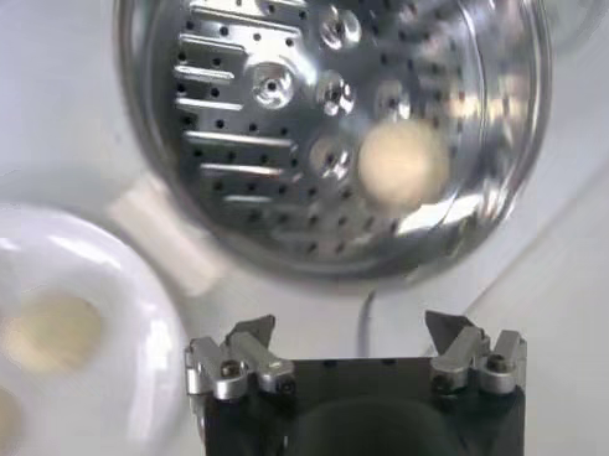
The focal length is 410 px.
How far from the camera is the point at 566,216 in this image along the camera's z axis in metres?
0.558

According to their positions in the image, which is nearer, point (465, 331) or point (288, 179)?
point (465, 331)

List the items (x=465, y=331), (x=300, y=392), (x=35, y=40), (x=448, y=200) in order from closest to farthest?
(x=300, y=392), (x=465, y=331), (x=448, y=200), (x=35, y=40)

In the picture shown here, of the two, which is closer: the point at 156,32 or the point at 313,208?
the point at 156,32

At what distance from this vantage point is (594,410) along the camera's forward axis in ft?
1.946

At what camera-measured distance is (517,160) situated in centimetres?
29.0

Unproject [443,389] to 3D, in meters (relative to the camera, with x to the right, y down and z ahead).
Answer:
(0.051, 0.059, 0.144)

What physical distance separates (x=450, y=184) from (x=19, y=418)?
19.00 inches

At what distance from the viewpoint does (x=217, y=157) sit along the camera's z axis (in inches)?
12.78

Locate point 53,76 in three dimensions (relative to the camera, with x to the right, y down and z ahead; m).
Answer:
(-0.247, -0.151, 0.433)

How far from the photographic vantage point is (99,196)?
1.465 feet

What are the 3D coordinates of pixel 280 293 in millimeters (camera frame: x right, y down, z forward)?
(-27, 77, 490)

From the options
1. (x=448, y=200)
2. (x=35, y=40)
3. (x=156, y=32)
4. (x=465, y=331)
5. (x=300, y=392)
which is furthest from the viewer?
(x=35, y=40)

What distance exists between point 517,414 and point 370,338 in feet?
1.266

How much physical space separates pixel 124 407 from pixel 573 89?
70.0 cm

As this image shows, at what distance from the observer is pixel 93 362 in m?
0.451

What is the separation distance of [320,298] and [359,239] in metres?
0.169

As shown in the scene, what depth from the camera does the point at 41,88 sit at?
0.431 meters

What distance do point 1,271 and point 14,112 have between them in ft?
0.513

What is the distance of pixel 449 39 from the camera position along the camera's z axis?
0.347 meters

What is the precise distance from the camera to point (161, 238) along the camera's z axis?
273mm

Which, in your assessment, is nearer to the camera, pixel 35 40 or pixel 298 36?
pixel 298 36

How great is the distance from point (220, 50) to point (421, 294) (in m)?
0.372
